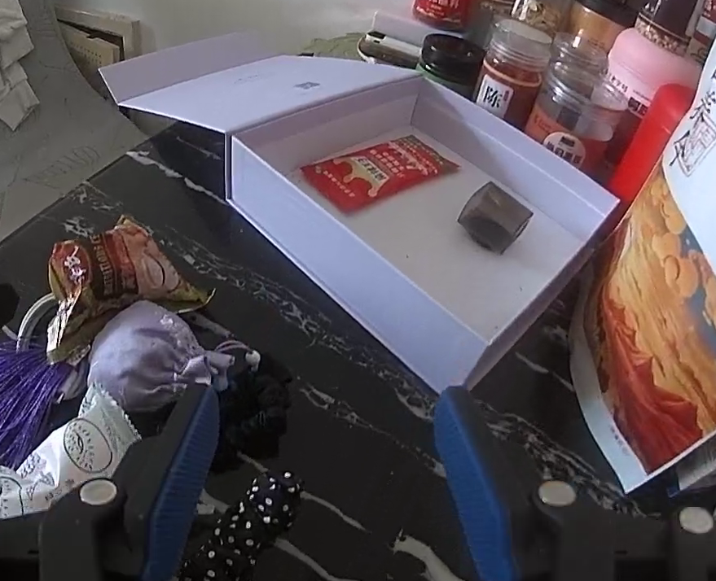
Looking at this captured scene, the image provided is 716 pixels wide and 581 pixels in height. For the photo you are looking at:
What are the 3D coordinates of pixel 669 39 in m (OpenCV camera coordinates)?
(0.304, -0.233, 0.367)

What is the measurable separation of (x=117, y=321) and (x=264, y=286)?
10.6cm

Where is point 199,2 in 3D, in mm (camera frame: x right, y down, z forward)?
(-268, -495, 725)

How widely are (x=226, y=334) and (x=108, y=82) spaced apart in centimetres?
35.5

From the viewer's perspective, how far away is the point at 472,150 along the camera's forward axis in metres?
0.46

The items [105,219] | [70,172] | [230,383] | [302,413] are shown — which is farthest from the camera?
[70,172]

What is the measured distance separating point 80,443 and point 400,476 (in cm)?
16.3

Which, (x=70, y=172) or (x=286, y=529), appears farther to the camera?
(x=70, y=172)

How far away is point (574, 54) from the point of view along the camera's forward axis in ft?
1.42

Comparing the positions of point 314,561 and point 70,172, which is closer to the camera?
point 314,561

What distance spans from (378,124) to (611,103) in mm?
221

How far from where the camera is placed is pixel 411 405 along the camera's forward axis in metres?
0.29

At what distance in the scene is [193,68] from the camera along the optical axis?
515 millimetres

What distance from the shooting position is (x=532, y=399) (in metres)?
0.30

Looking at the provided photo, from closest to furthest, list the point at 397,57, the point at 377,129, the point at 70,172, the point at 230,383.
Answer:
the point at 230,383, the point at 377,129, the point at 397,57, the point at 70,172

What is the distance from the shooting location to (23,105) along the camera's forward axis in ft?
2.40

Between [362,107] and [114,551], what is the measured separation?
410mm

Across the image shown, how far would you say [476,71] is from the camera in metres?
0.46

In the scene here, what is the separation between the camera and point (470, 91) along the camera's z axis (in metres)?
0.48

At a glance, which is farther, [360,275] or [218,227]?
[218,227]

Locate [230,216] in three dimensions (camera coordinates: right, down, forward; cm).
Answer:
(-9.5, -5.5, 36.2)

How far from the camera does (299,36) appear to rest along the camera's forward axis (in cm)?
69.4

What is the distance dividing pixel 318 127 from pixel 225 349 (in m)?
0.21
